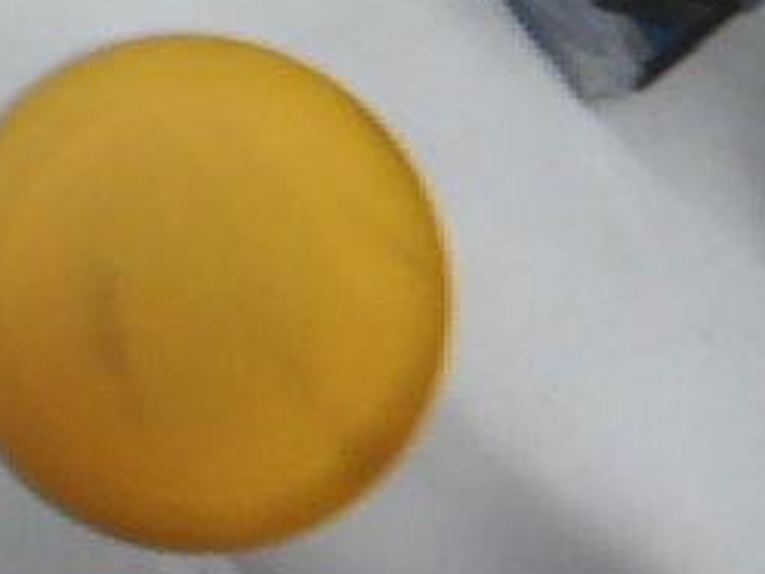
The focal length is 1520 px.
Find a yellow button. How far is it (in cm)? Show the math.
Location: (195, 254)
Opposite edges: (194, 35), (194, 547)
Size in pixels = 547 - 35 = 512 px
Real size ≈ 3.8 cm
Depth = focal length · real size / size in pixels = 1520 · 3.8 / 512 = 11.3 cm
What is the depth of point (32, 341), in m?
0.11
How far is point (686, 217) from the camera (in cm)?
19.2
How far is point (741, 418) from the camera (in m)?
0.19
